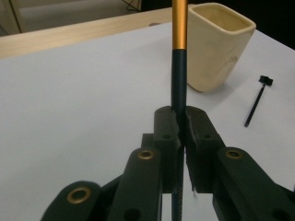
In three-dimensional space, how far apart are the spot at pixel column 247, row 55 and the stick at column 178, row 55?
A. 181.1 cm B. 42.8 cm C. 88.0 cm

B. 42.8 cm

For this image, determine the depth of the spot at pixel column 133, row 17.
A. 21.7 cm B. 33.5 cm C. 51.9 cm D. 14.0 cm

C. 51.9 cm

Looking at this photo, what's the depth of the spot at pixel column 275, row 177?
A. 24.2 cm B. 50.0 cm

A. 24.2 cm

Pick the nearer of the spot at pixel column 122, row 94 and the spot at pixel column 2, row 184.
A. the spot at pixel column 122, row 94 B. the spot at pixel column 2, row 184

B. the spot at pixel column 2, row 184

what is distance of the cream cup at column 217, row 47 to the camera
A. 53.8 cm B. 26.2 cm C. 227.0 cm D. 110.5 cm

B. 26.2 cm

